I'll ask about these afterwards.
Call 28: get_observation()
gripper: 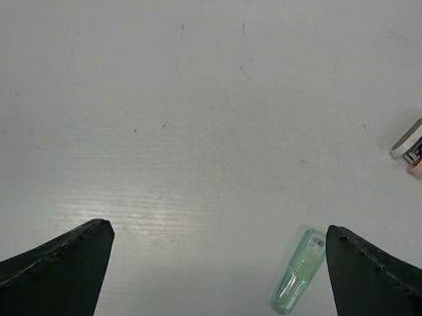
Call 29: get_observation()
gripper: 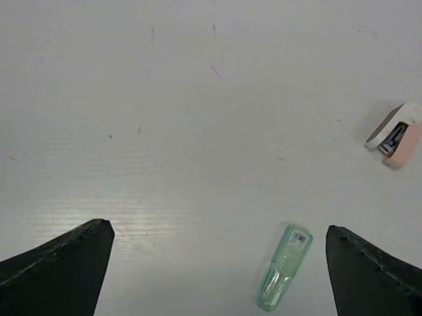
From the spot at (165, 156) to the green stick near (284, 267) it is 15.3 cm.
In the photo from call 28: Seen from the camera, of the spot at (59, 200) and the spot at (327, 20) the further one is the spot at (327, 20).
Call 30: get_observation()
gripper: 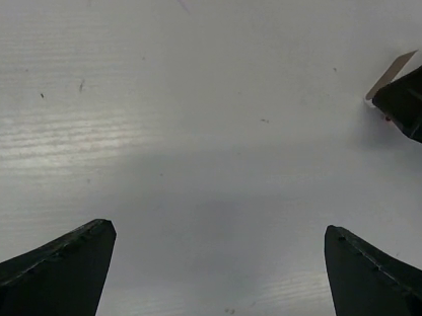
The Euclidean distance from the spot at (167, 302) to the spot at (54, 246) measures 21.5 cm.
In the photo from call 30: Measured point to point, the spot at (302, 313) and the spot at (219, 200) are 12.6 cm apart.
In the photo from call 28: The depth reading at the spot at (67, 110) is 38.6 cm.
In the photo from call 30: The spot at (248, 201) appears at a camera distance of 32.4 cm.
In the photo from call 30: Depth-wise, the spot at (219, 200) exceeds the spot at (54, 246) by 20.4 cm.
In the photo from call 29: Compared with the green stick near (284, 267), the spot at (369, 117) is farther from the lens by 6.0 cm.
